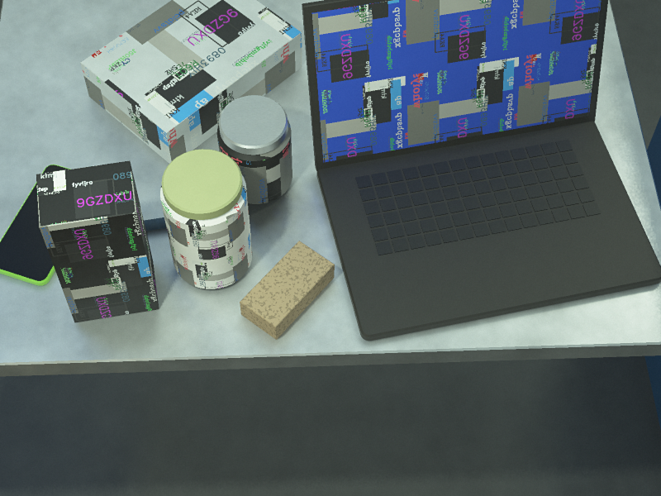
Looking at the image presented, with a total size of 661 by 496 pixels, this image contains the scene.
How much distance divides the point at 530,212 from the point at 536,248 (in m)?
0.049

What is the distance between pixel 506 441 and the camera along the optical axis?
1.809 metres

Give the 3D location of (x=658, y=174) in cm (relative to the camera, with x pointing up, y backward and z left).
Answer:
(11.8, -179.4, -52.6)

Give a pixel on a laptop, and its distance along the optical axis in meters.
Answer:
(467, 159), 1.330 meters

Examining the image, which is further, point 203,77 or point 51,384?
point 51,384

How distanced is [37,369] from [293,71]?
0.491 m

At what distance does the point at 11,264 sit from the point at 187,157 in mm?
253

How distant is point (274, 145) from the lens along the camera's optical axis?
1.227m

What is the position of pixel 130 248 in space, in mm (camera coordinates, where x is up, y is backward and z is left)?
(0, -1121, 199)

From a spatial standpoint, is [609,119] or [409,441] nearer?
[609,119]

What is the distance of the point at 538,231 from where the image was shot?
1.275 metres

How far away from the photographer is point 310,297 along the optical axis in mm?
1222

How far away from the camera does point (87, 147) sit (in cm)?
135.0

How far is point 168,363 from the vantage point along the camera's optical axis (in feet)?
3.948

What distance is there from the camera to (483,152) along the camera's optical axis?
133.6cm

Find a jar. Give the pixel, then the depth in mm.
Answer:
[258, 145], 1218 mm

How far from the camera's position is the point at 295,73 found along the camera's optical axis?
4.653 ft

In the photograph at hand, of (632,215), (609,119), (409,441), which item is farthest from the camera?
(409,441)

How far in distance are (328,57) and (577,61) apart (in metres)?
0.300
